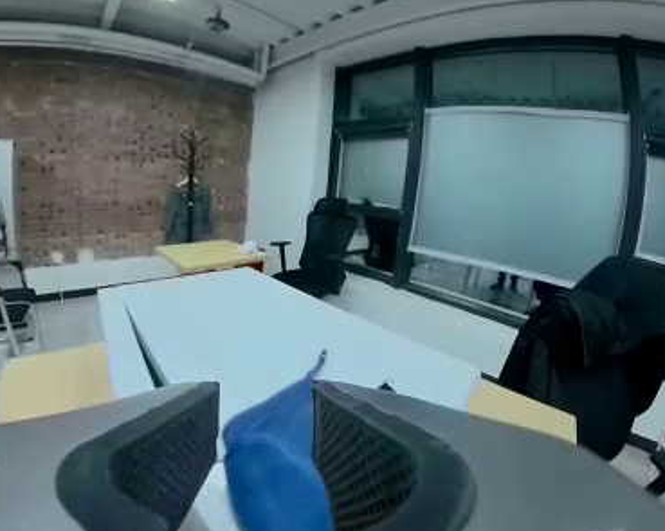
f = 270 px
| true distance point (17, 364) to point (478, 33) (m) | 3.15 |
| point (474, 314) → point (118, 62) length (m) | 4.08 |
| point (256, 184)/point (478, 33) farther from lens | point (256, 184) |
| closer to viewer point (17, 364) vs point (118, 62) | point (17, 364) |
